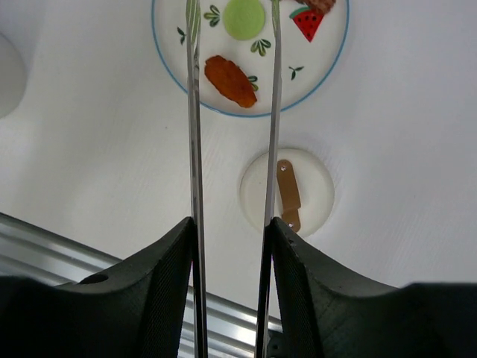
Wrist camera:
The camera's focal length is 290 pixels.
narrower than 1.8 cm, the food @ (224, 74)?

no

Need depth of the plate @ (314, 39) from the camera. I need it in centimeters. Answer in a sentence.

The plate @ (314, 39) is at a depth of 31.4 cm.

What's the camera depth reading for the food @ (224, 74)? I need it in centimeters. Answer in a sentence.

The range from the camera to the food @ (224, 74) is 30.7 cm.

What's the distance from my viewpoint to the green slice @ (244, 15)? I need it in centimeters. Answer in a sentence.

The camera is separated from the green slice @ (244, 15) by 31.1 cm.

